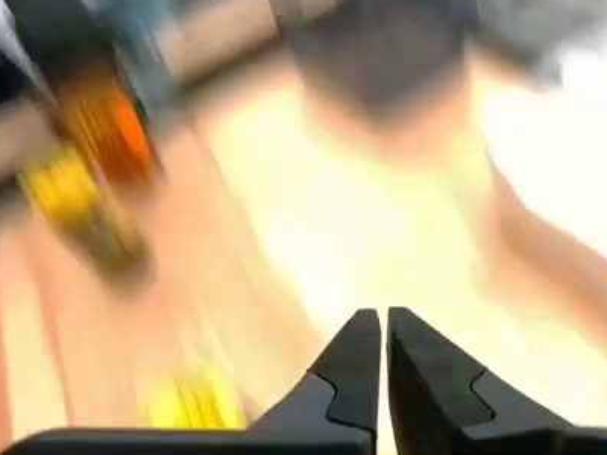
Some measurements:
The nearer to the camera, of point 269,44 and point 597,76, is point 597,76.
Of point 510,311 and point 462,126, nearest the camera position is point 510,311.
Measured from the camera, point 295,43 is twenty-two inches away.
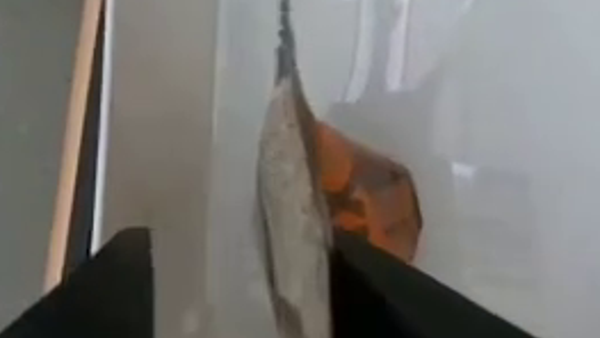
The nearer to the camera, of point 450,334 and point 226,243, is point 450,334.
Of point 69,309 and point 416,17, nearest the camera position is point 69,309.
Measured from the camera, point 564,165 is eight inches away.
